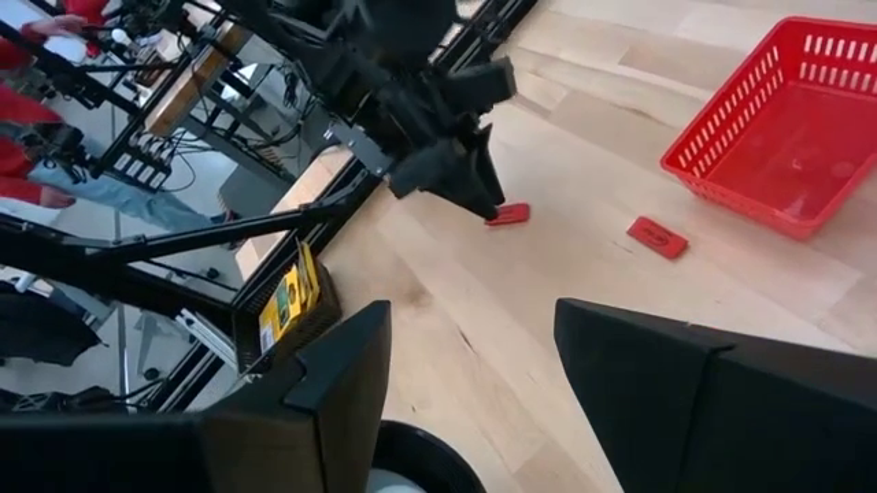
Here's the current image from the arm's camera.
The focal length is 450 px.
Please estimate how far the basket at (781, 130) lies ahead of the gripper tips along its pointing axis. I need it in mm. Tell me briefly.
Answer: Close to 274 mm.
How far is the basket at (781, 130) laterally from where the fingertips are? I need it in mm. Tell me briefly.
Answer: Roughly 271 mm right.
On the wrist camera, does the arm need to shift up or down to be pointed dead at the basket at (781, 130)? Tell me briefly.
Answer: Up from the camera's view.
